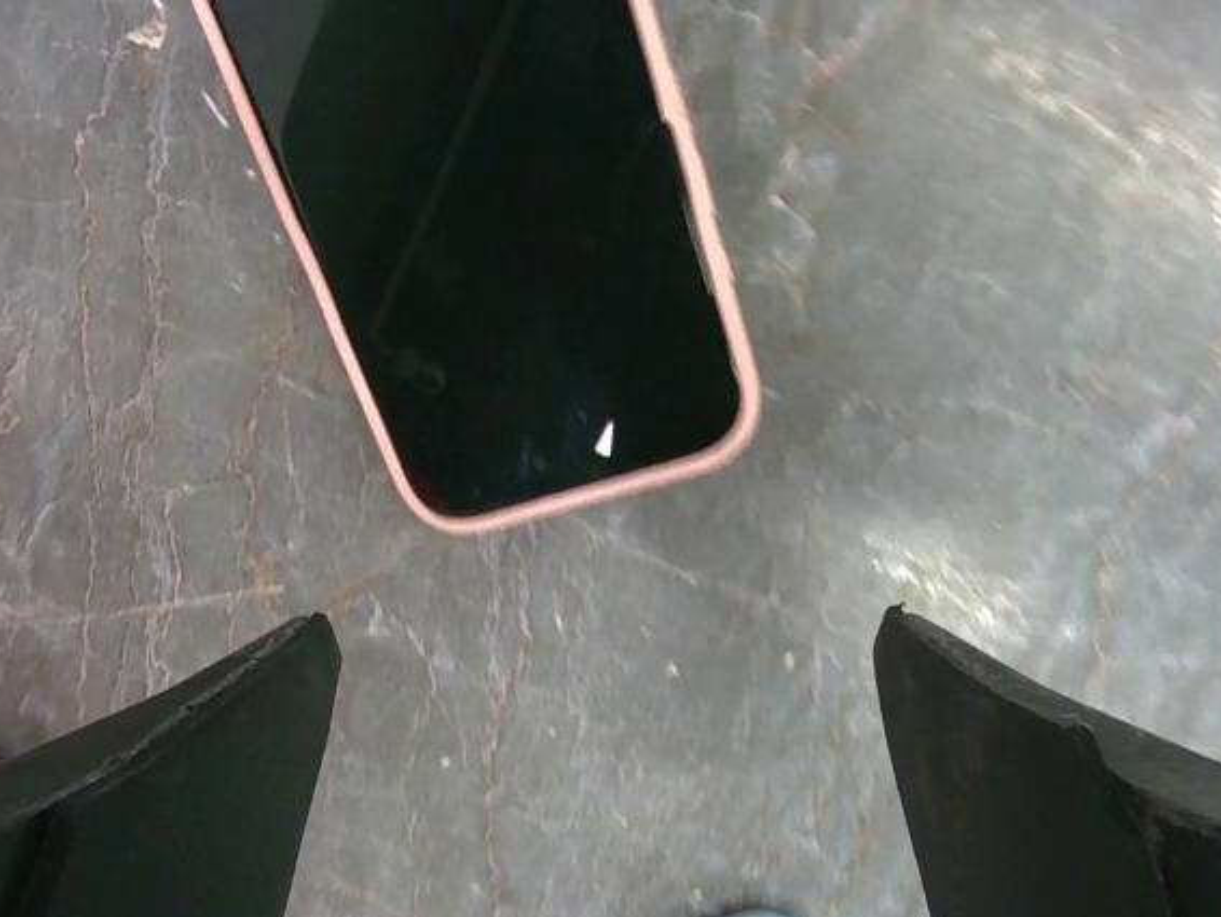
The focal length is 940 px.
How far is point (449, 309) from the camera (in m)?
0.18
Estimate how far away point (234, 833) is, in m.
0.11
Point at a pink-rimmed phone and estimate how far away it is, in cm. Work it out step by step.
Position in the image: (488, 240)
Edges: (309, 280), (700, 158)
Apparent span = sqrt((700 - 309)^2 + (280 - 158)^2) = 410 px
Physical span: about 7.7 cm
Distance = focal length * physical span / apparent span = 940 * 7.7 / 410 = 17.7 cm
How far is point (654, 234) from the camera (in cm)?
16.7
